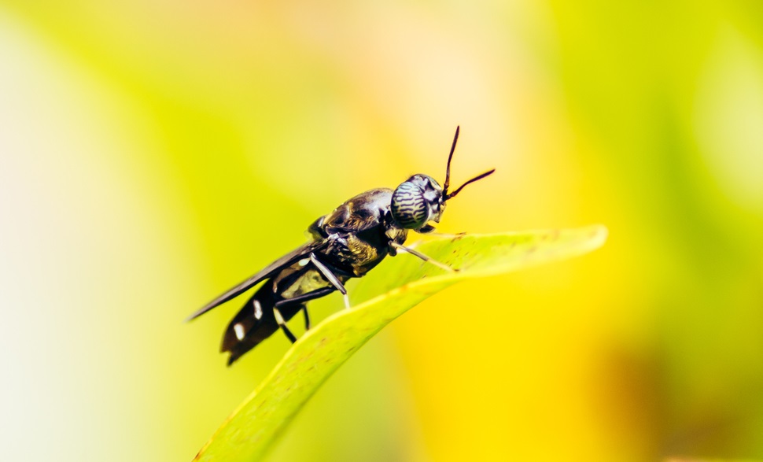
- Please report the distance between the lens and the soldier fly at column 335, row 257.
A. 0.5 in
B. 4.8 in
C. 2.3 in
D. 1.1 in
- C. 2.3 in
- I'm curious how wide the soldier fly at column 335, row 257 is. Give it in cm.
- 0.5 cm
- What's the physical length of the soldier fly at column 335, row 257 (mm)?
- 18 mm
